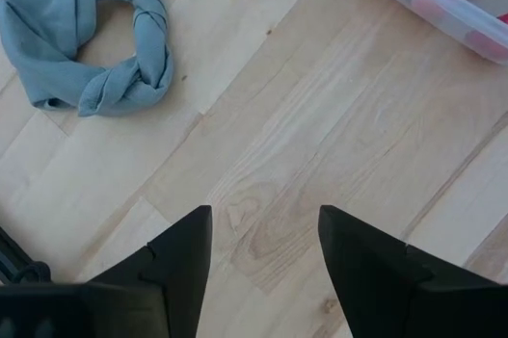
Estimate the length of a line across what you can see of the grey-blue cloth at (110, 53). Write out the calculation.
Physical size ≈ 13.1 cm
Opposite edges: (6, 53), (170, 53)
Size in pixels = 170 - 6 = 164 px
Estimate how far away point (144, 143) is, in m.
0.284
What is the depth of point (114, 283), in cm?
5.7
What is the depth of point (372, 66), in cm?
25.5
